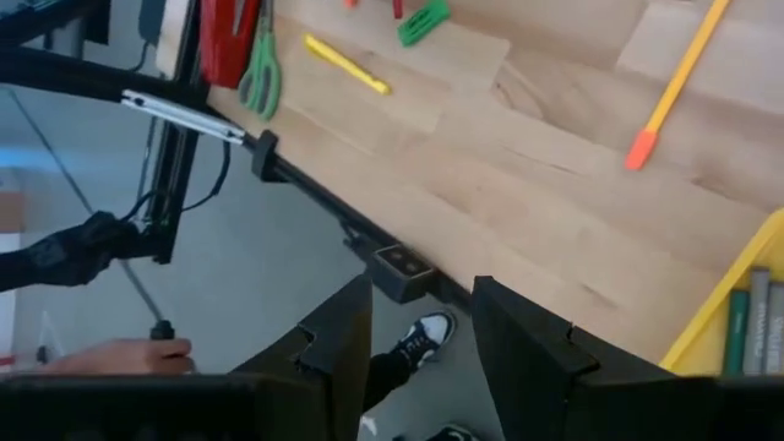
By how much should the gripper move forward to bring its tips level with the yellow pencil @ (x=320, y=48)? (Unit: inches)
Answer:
About 14.6 inches along the axis.
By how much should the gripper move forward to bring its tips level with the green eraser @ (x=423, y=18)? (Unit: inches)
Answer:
About 11.7 inches along the axis.
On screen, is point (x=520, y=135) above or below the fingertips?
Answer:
In the photo, point (x=520, y=135) is above the fingertips.
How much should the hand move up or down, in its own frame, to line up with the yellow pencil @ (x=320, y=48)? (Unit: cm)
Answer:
Shift 8.3 centimeters up.
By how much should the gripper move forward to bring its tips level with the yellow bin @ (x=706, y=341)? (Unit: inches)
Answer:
About 4.2 inches along the axis.
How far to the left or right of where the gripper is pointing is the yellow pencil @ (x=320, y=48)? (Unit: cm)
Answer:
For the yellow pencil @ (x=320, y=48): 8.4 centimeters left.
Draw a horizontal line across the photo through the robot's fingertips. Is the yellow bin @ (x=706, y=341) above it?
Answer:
No.
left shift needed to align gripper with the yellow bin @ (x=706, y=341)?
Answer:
no
